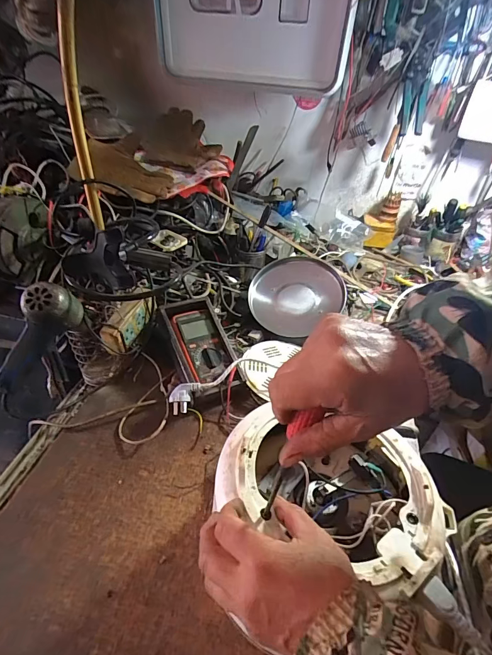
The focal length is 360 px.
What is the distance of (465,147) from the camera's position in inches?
37.96

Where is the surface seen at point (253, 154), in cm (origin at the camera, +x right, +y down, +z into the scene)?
(2.4, -56.6, 117.3)

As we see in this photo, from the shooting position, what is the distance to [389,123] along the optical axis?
0.964m

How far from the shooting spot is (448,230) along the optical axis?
1.070 m

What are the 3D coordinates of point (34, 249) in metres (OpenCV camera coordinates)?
(-0.460, -0.169, 0.780)

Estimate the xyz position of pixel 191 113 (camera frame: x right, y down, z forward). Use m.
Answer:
(-0.163, -0.640, 1.073)

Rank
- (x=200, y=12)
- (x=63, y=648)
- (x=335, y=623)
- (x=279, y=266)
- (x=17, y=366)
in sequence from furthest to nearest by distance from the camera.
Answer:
(x=200, y=12), (x=279, y=266), (x=17, y=366), (x=63, y=648), (x=335, y=623)

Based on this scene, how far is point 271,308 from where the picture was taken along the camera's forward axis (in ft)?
2.557

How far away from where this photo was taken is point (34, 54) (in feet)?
3.341

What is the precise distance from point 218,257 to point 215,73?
1.681ft

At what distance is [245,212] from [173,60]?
0.465 meters

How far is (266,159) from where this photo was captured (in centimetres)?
115.6

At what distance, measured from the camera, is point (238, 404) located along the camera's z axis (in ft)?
2.135

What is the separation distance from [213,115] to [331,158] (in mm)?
374

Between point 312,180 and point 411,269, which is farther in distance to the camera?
point 312,180

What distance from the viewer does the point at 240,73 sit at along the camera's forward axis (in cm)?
98.6

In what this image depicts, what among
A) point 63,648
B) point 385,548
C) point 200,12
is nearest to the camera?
point 385,548

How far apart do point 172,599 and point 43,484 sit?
0.244m

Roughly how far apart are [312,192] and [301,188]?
0.039m

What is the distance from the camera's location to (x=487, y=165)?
972 millimetres

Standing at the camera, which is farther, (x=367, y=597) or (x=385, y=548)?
(x=385, y=548)

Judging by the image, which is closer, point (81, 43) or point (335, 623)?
point (335, 623)

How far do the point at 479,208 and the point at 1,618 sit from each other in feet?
4.310
